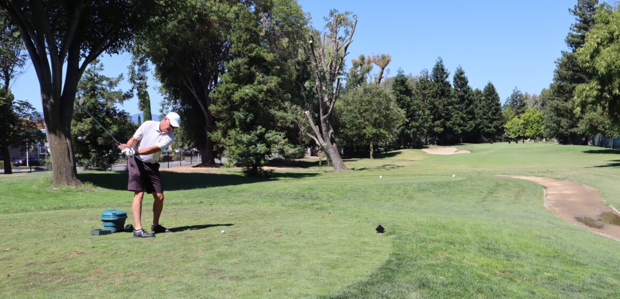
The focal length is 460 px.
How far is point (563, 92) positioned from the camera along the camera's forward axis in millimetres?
65938

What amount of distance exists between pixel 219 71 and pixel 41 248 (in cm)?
3837

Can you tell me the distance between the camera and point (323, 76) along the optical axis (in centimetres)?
4841

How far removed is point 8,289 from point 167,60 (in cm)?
3679

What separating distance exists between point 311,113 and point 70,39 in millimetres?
35692

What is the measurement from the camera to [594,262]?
9047mm

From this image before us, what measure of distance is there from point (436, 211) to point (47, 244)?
12311 millimetres

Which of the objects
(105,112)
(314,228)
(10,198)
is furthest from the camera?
(105,112)

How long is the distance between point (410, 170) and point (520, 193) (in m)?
19.8

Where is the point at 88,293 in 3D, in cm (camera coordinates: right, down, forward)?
(-236, 154, 489)

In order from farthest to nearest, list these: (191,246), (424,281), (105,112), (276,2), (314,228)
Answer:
(276,2), (105,112), (314,228), (191,246), (424,281)

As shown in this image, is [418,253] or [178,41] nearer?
[418,253]

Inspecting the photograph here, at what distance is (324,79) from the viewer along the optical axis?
47.2m

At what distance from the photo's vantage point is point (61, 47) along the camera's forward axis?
74.4 feet

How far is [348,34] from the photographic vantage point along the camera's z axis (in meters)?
40.9

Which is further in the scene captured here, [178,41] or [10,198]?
[178,41]

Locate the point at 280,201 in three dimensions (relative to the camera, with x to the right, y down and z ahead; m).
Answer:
(-1.13, 1.96, 17.44)

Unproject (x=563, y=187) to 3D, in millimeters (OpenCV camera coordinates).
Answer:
(14060, 2093, 25500)

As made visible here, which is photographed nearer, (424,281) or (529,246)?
(424,281)

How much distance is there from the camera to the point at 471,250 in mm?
8375

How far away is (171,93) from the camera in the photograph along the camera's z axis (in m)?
49.0

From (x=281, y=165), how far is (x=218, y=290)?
53258 mm

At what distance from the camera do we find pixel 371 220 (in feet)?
35.2
